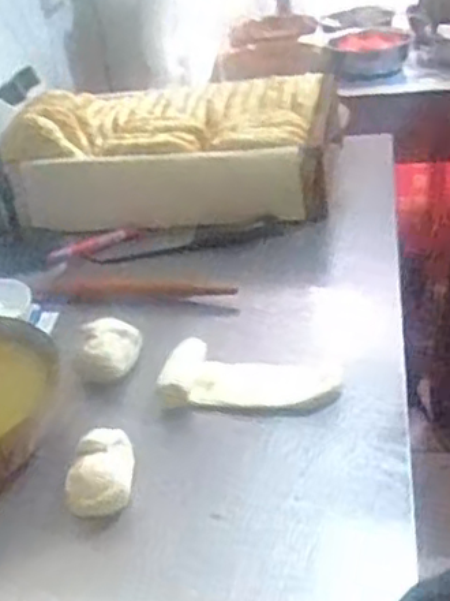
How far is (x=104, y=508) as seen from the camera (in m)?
0.791

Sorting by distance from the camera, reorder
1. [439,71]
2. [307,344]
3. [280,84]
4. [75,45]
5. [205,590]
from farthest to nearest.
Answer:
1. [439,71]
2. [75,45]
3. [280,84]
4. [307,344]
5. [205,590]

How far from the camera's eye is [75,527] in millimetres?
797

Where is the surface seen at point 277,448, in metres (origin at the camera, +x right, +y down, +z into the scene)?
(0.052, 0.145, 0.863)

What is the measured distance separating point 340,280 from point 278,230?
14.4 cm

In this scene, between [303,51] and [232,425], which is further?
[303,51]

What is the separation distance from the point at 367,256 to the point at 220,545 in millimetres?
525

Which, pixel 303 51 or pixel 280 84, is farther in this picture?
pixel 303 51

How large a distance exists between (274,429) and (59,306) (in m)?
0.370

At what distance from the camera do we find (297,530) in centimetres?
76.6

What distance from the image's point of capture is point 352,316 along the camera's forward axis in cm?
111.7

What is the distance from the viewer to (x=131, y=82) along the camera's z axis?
1896mm

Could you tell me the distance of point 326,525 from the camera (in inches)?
30.10

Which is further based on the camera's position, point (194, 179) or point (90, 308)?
point (194, 179)

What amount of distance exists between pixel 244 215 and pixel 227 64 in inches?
46.31

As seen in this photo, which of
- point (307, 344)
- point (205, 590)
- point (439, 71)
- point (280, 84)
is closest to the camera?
point (205, 590)

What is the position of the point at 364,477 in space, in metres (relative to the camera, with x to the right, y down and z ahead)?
(0.130, 0.164, 0.818)

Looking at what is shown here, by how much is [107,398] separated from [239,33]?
1.916m

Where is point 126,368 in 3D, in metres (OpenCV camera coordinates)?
(-0.112, 0.076, 0.987)

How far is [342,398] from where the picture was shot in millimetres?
915

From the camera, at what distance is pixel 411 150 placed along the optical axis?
2411 millimetres

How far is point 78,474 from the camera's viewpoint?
800 millimetres

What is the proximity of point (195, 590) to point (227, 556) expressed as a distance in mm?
40
